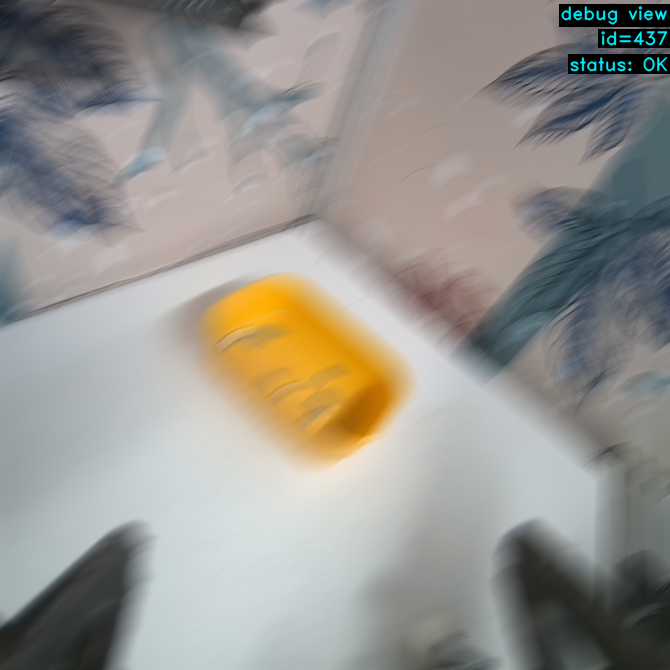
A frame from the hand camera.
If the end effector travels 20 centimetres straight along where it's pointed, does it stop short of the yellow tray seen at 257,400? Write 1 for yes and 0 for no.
1
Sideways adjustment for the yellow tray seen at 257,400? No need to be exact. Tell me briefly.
7 centimetres to the left, approximately.
